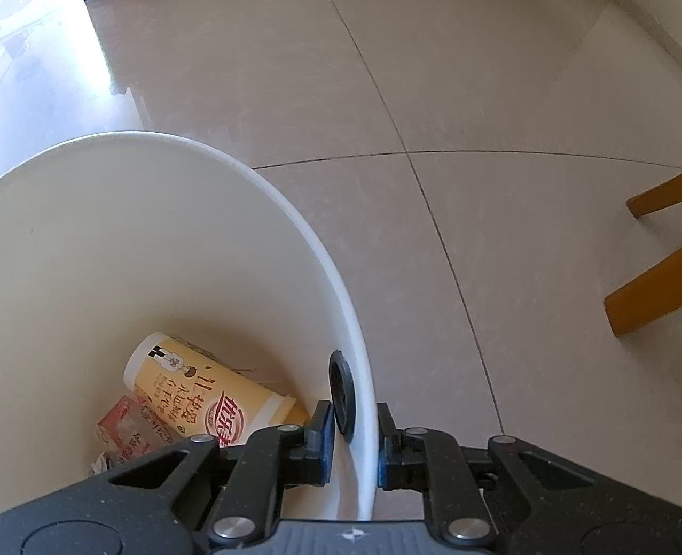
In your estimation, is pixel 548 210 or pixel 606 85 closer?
pixel 548 210

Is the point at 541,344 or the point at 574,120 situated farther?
the point at 574,120

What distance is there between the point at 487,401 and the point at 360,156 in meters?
0.332

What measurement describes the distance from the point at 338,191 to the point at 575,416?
383 millimetres

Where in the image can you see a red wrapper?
(123, 429)

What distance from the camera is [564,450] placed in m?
0.354

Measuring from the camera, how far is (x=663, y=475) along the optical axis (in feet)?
1.144

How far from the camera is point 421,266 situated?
1.417ft

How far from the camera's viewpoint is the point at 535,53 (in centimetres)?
71.7

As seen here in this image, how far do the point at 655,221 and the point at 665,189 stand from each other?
10.4 centimetres

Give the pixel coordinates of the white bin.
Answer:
[163, 232]

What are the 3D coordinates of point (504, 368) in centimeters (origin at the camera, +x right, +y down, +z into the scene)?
(17.4, 9.4, 39.0)

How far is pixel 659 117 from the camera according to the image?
0.740 metres

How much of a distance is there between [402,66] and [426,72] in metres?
0.042

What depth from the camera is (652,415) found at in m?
0.385

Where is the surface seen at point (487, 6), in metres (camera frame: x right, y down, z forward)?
(0.359, -0.718, 0.803)

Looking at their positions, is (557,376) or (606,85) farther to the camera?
(606,85)

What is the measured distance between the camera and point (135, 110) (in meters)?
0.520

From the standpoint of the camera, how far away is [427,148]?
1.689 feet

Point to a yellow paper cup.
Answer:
(205, 387)
